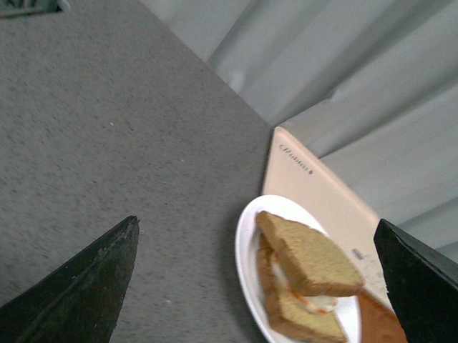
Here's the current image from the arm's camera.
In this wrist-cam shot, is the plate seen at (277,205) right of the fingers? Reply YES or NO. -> YES.
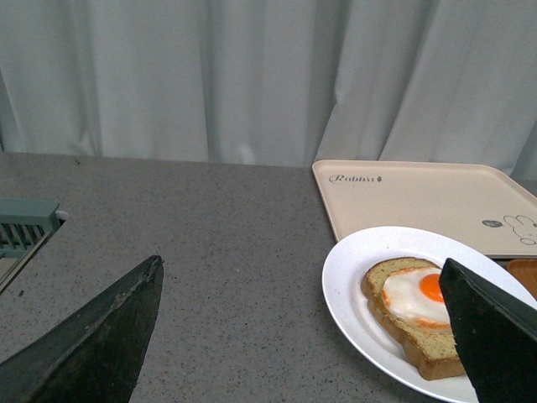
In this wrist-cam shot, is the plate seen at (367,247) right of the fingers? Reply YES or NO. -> YES.
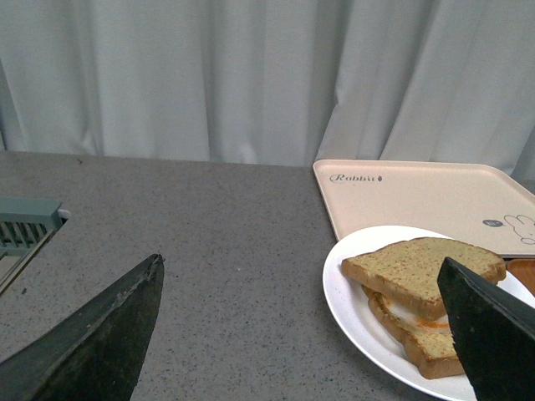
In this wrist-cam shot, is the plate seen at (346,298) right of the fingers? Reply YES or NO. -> YES.
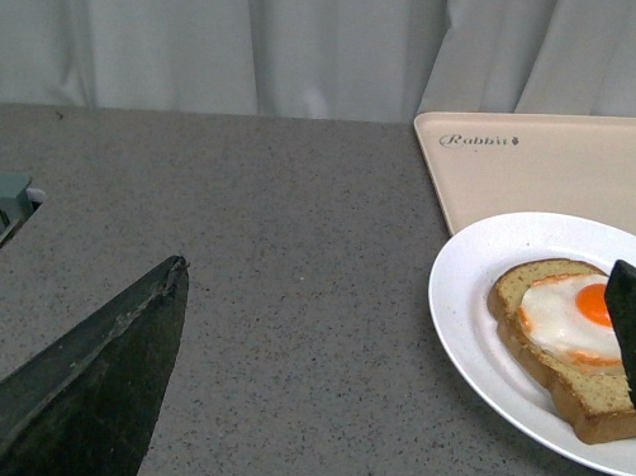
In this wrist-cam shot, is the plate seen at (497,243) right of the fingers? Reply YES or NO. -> YES.
